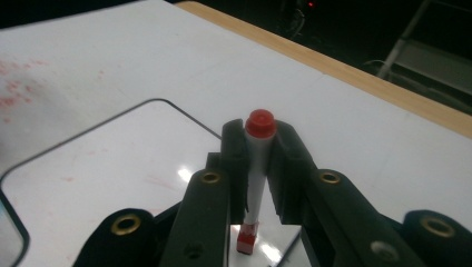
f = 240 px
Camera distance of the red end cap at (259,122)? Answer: Looks like 9.2 cm.
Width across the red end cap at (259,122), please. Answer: 1.1 cm, roughly.
